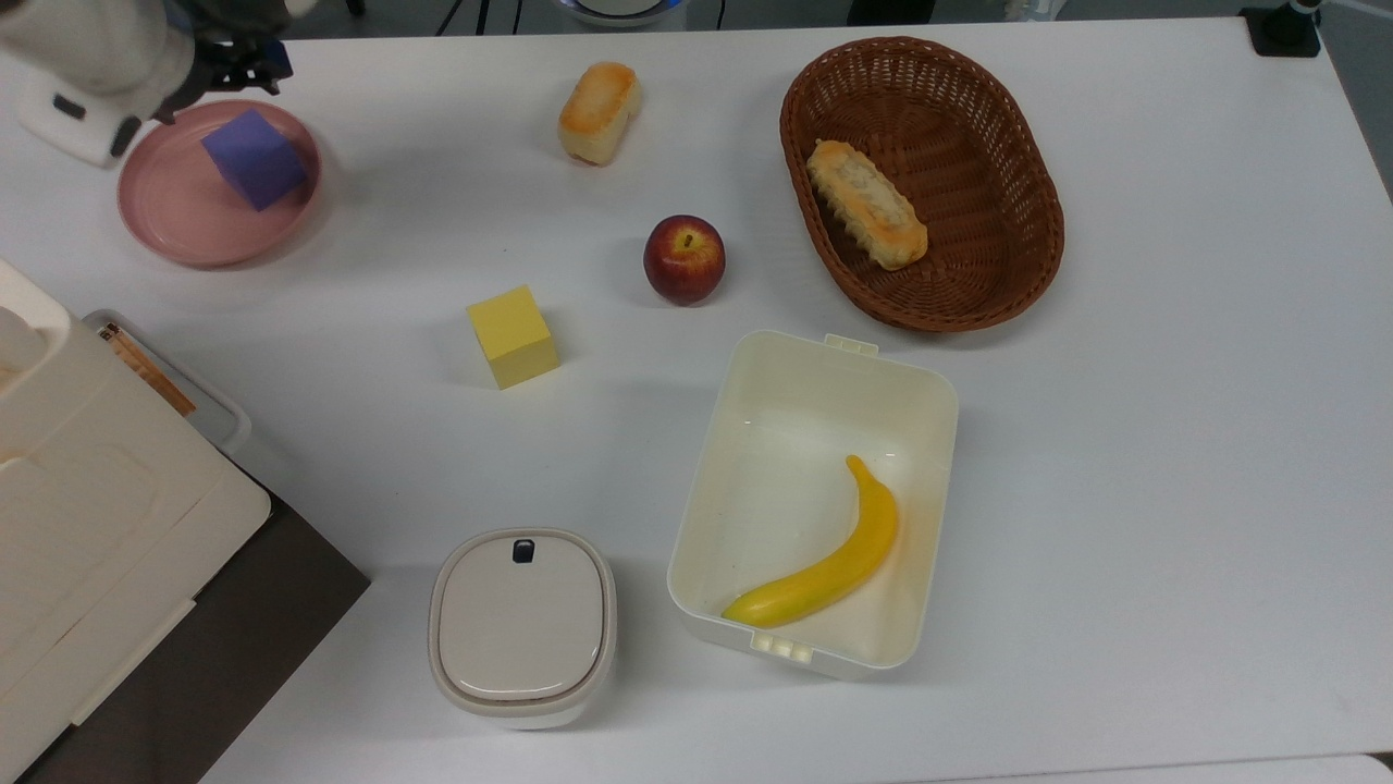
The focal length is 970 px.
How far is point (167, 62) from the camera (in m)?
0.65
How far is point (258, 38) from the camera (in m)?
0.75
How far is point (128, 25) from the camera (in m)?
0.58
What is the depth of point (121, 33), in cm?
58.1
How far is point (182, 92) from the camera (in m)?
0.70
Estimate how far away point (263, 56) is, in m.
0.75
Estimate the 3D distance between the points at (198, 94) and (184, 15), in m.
0.07
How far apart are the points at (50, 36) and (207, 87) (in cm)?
19.4
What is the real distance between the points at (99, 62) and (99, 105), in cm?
6.5
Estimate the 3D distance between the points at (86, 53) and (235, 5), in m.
0.09
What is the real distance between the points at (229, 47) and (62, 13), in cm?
22.6
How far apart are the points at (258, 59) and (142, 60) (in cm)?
13.6
